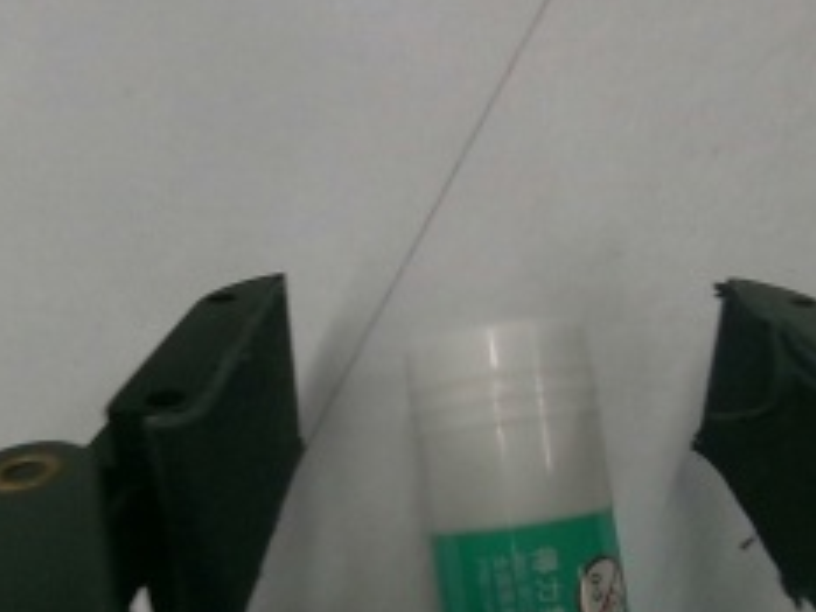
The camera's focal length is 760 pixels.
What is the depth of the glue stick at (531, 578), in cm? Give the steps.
Real size ≈ 2.3 cm
Endpoints: (438, 592), (622, 566)
Size in the image = sqrt((622 - 438)^2 + (592 - 566)^2) = 186 px
Depth = focal length * real size / size in the image = 760 * 2.3 / 186 = 9.4 cm
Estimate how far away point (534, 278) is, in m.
0.122
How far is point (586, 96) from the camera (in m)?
0.126
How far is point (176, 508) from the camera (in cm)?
7.7
